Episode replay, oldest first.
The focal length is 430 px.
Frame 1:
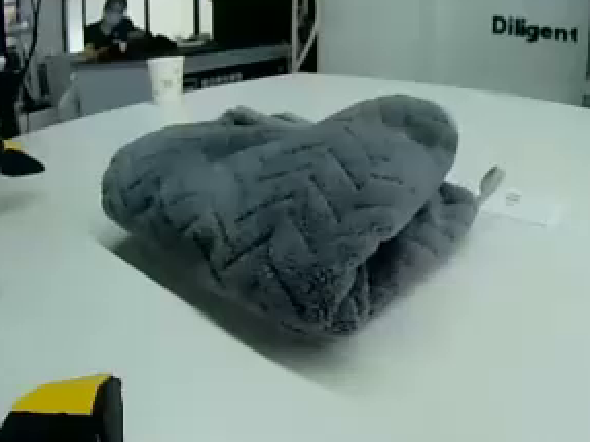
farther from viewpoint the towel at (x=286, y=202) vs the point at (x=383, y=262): The point at (x=383, y=262)
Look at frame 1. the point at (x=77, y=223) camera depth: 31.8 centimetres
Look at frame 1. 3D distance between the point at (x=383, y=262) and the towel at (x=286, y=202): 6.2 centimetres
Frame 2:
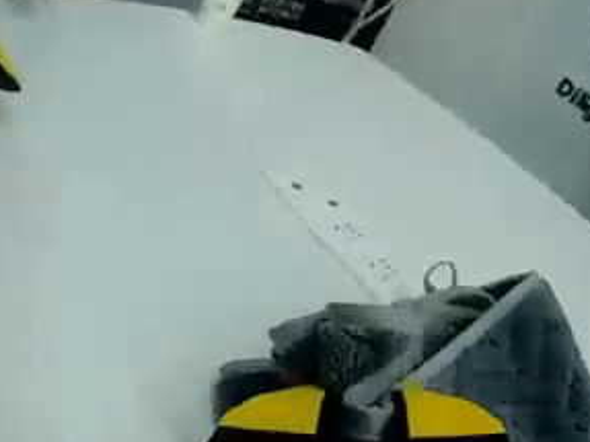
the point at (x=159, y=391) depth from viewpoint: 18.4 centimetres
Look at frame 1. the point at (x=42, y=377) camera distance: 17.0 centimetres
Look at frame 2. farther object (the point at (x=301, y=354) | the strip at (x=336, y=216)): The strip at (x=336, y=216)
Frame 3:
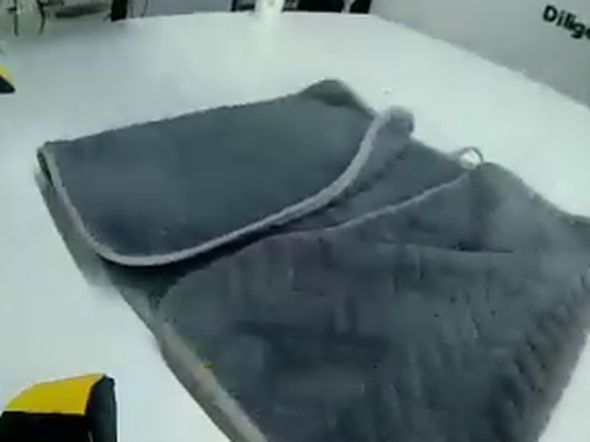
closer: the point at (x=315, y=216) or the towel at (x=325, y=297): The towel at (x=325, y=297)
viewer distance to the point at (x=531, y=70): 228.7 centimetres
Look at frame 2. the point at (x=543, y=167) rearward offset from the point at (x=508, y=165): 143.5 centimetres
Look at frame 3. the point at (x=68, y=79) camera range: 45.2 centimetres
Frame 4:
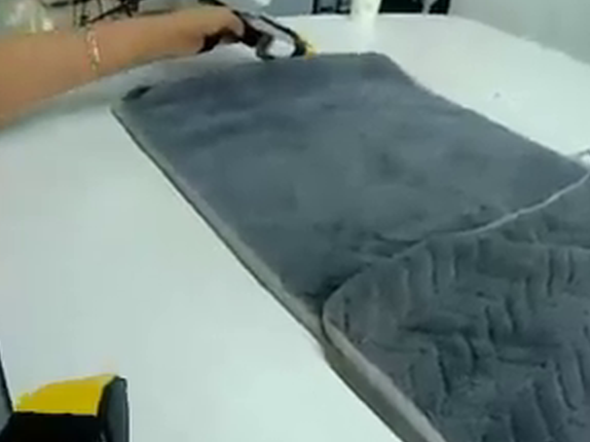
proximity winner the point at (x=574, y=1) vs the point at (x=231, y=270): The point at (x=231, y=270)
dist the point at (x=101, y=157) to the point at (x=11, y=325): 17.9 centimetres
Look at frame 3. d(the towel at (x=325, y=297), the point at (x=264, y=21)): 75.1 centimetres
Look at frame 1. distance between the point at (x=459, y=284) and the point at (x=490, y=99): 64.9 centimetres
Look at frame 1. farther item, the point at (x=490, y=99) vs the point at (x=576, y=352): The point at (x=490, y=99)
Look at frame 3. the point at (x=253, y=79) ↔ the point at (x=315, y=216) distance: 29.3 centimetres
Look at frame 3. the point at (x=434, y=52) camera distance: 90.5 centimetres
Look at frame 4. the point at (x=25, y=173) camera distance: 31.3 centimetres
